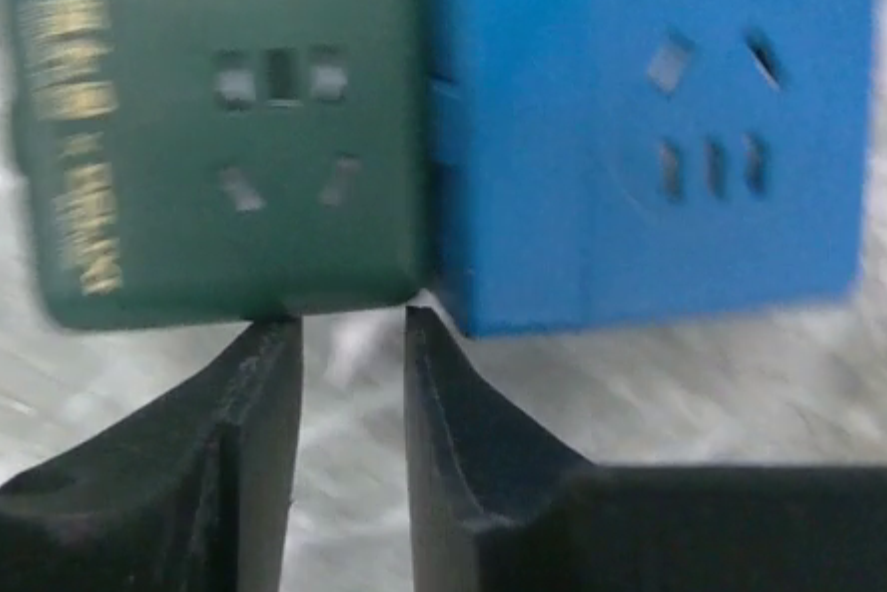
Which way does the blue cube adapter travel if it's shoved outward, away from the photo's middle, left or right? right
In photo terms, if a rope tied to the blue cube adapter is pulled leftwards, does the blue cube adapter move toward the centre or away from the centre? toward the centre
